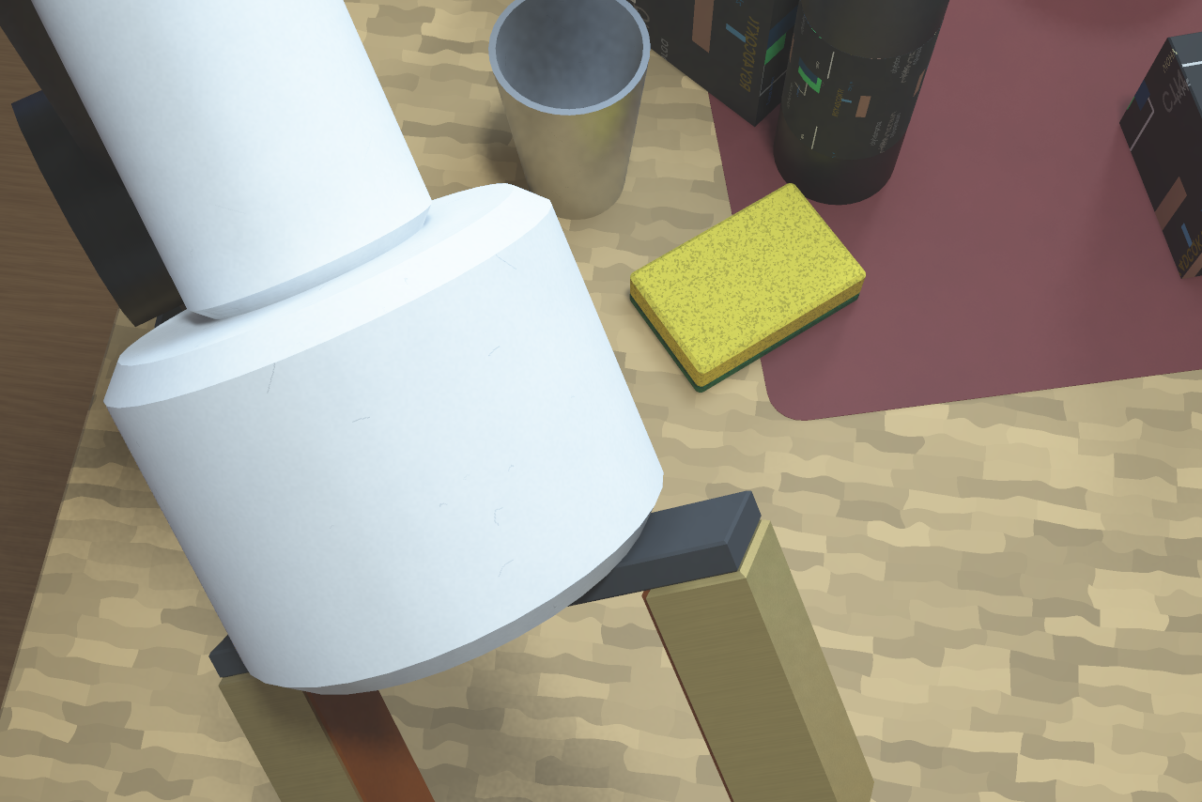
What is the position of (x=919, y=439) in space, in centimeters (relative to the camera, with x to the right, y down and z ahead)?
(14.3, 1.7, 63.8)

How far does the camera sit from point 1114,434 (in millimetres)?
638

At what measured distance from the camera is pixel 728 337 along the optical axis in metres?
0.631

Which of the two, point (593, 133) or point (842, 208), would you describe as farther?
point (842, 208)

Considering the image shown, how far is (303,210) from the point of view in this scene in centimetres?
22.2

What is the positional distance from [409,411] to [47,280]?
1.594m

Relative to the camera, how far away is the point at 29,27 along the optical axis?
0.367 meters

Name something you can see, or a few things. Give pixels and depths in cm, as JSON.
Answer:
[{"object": "sponge", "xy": [746, 286], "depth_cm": 64.1}]

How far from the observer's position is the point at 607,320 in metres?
0.663

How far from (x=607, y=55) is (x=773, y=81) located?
88 mm

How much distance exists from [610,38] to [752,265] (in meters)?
0.119

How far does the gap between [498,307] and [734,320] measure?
422 mm

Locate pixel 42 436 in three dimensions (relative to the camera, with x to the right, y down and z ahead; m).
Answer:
(-0.626, 0.040, 1.596)

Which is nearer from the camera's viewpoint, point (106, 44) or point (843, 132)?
point (106, 44)

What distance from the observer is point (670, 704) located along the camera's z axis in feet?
1.944

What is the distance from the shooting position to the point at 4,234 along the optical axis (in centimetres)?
169.8

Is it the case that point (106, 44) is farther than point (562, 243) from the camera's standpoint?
No

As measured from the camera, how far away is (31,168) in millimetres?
1734
